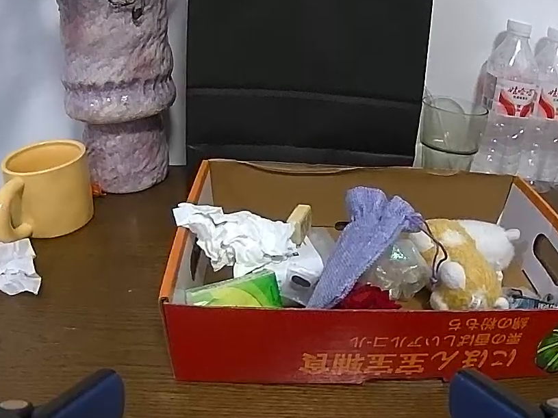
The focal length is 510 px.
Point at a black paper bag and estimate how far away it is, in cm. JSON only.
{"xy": [307, 22], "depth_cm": 49.1}
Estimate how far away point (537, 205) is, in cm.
46.1
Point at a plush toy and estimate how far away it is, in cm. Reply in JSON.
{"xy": [470, 275], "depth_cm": 37.8}
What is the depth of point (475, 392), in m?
0.124
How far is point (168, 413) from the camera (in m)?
0.320
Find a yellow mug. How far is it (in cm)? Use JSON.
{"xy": [44, 198], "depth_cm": 47.4}
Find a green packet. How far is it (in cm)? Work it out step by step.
Position in the image: (254, 291)
Opposite edges: (192, 289), (279, 289)
Size in pixels = 279 - 192 = 87 px
Actual size ~ 6.2 cm
Depth = focal length * actual size / size in pixels = 510 * 6.2 / 87 = 36.3 cm
